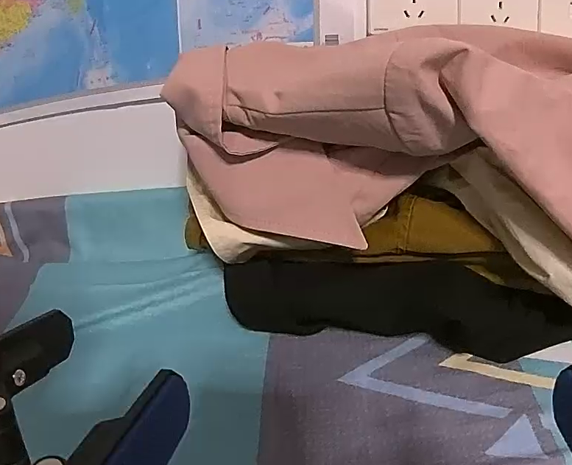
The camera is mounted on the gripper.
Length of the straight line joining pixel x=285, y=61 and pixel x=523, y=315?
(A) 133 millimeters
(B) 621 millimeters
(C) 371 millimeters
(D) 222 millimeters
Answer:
(D) 222 millimeters
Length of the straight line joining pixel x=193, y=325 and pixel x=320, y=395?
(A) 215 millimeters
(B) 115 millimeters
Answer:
(B) 115 millimeters
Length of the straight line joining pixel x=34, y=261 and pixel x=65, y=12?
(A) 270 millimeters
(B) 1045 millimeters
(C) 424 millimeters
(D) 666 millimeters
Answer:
(A) 270 millimeters
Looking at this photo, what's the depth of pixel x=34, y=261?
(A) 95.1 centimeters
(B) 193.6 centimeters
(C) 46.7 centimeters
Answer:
(C) 46.7 centimeters
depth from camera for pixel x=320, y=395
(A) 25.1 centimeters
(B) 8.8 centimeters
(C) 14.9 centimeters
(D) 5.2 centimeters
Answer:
(A) 25.1 centimeters
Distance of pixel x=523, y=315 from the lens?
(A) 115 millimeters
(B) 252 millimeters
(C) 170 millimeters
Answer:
(B) 252 millimeters
